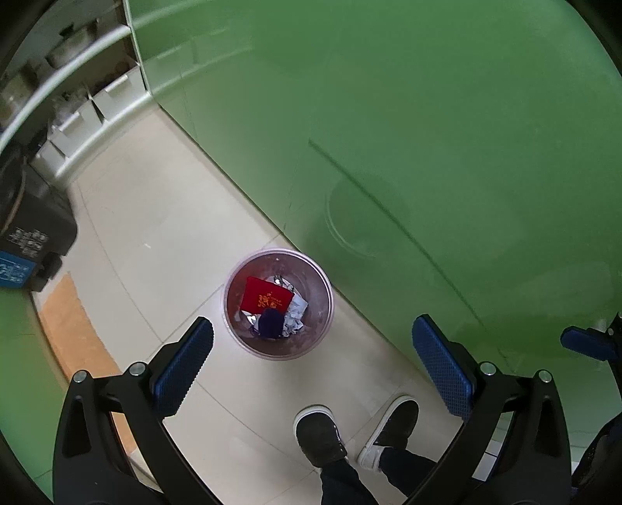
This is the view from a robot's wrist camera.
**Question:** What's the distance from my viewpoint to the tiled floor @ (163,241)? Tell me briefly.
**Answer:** Maybe 60.1 cm.

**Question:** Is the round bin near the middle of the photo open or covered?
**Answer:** Open, with no lid on

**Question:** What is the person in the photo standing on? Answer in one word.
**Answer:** Floor

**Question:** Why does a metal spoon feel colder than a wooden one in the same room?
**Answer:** Metal conducts heat away from your hand faster than wood does.

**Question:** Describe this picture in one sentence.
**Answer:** A wrist or gripper camera looks down at a round bin with some rubbish in it, next to a glossy green panel, with a person's dark shoes at the bottom and shelves at the upper left.

